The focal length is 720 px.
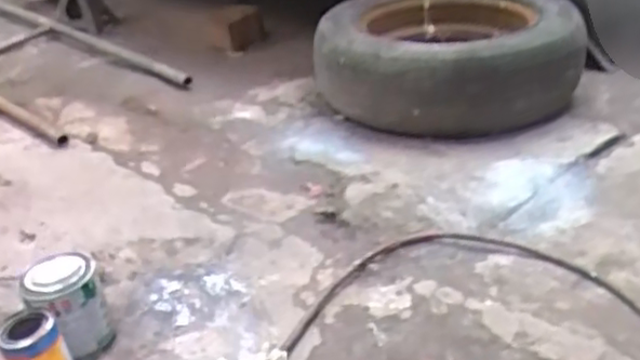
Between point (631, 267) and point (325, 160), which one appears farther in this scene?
point (325, 160)

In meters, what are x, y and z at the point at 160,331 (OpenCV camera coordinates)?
(-0.232, 0.220, 1.055)

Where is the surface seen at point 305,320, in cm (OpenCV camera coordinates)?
(-2.1, 20.1, 102.8)

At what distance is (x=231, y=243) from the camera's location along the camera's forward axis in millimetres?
1202

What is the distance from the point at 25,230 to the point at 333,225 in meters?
0.590

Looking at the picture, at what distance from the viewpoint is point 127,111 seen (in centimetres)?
175.3

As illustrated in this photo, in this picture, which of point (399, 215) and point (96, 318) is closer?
point (96, 318)

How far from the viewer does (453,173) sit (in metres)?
1.296

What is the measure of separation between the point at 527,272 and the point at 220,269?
0.475 metres

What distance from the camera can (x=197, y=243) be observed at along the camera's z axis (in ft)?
4.032

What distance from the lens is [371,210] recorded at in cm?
117.4

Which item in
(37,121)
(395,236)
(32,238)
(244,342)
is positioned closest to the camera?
(244,342)

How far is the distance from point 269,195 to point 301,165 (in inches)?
4.15

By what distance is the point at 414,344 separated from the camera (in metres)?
0.955

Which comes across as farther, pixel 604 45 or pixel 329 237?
pixel 604 45

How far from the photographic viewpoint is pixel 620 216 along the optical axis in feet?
3.803

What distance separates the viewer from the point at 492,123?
143.5cm

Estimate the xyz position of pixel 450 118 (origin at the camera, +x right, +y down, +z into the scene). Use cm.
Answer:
(25.8, -12.2, 142.4)

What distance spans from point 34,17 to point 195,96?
1.150 metres

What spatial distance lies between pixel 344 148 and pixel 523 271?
0.509 m

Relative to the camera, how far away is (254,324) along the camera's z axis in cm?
103.4

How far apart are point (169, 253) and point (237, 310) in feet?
0.756

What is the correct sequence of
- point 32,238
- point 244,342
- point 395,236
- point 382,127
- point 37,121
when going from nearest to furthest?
1. point 244,342
2. point 395,236
3. point 32,238
4. point 382,127
5. point 37,121
